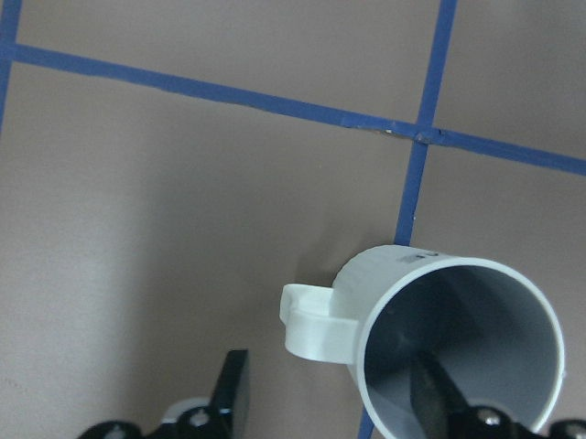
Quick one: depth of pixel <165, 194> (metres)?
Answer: 0.244 m
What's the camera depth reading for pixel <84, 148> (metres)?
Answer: 0.240 m
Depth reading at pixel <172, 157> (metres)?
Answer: 0.244 m
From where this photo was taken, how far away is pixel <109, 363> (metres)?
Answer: 0.244 m
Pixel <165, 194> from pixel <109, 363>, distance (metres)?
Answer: 0.103 m
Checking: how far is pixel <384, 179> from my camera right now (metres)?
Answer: 0.255 m
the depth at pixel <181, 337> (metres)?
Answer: 0.247 m
